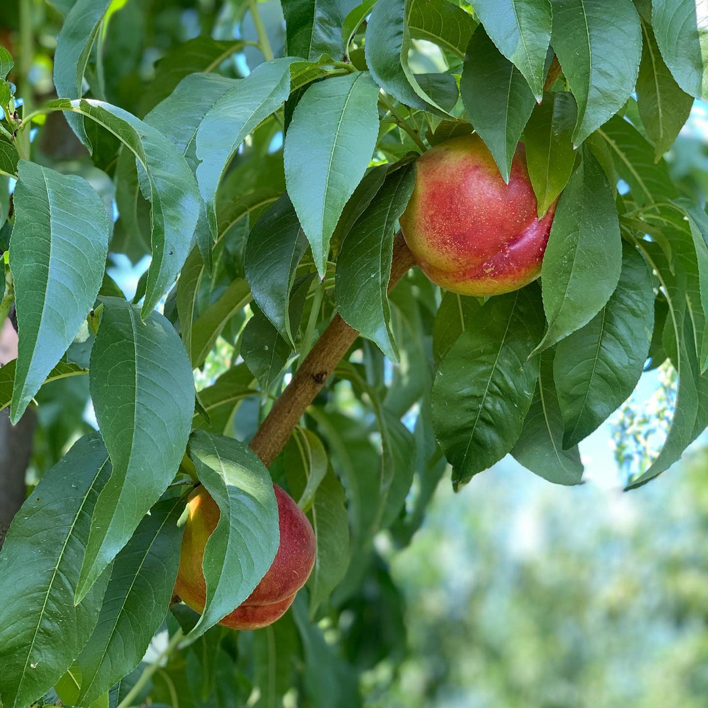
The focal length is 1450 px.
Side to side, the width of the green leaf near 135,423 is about 1.4 inches.
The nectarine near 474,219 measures 2.7 inches across.
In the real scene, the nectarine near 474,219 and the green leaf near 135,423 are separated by 6.5 inches, point to point.
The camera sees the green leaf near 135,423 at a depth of 21.6 inches.
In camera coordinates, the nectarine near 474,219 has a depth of 23.8 inches.
